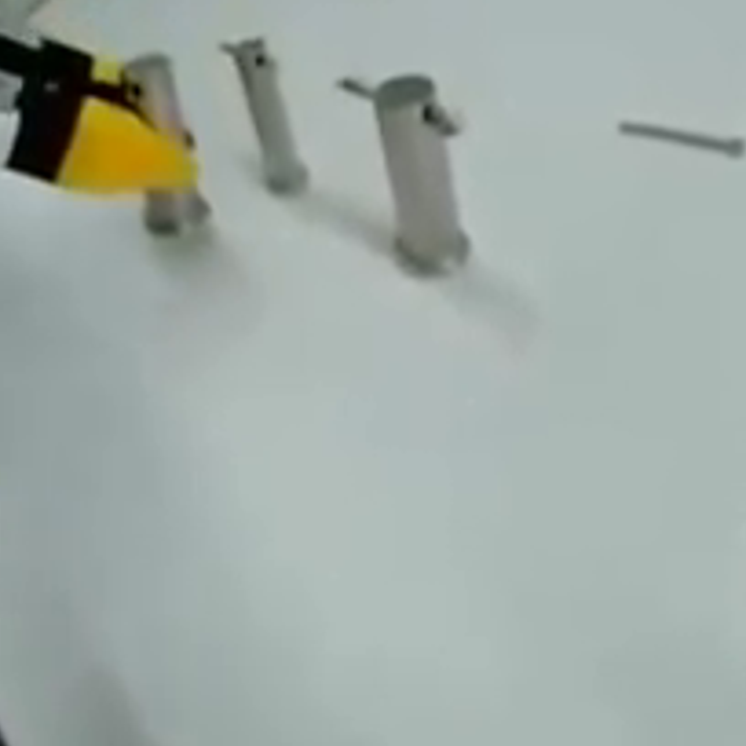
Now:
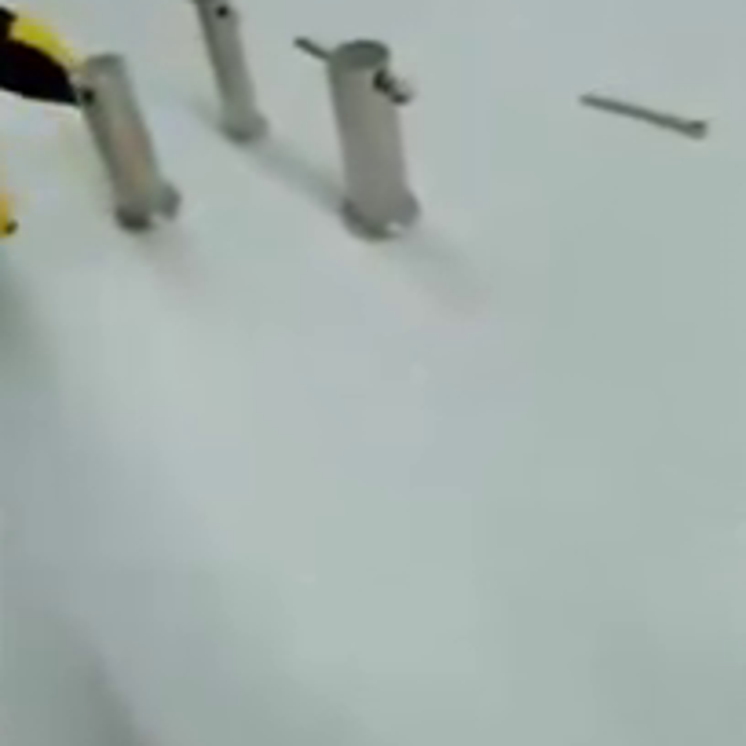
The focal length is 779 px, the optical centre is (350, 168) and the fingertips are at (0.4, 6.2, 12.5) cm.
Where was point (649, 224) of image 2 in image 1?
[695, 242]
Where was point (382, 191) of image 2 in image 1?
[431, 228]
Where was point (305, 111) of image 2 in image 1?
[349, 154]
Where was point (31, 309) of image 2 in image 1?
[78, 357]
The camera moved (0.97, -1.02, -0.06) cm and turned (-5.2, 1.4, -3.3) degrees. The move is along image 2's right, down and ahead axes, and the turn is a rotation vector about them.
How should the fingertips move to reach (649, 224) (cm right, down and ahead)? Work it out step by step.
Match in image 1: (695, 242)
Lens distortion: too large to triangulate
Depth by eye ≈ 24.7 cm
Right of the camera ≈ 10.0 cm
Down from the camera ≈ 1.9 cm
From the fingertips = (right, down, depth) - fingertips = (10.0, 1.9, 24.7) - (0.4, 6.2, 12.5) = (9.6, -4.3, 12.2) cm
If I closed now, would that point be between the fingertips? no
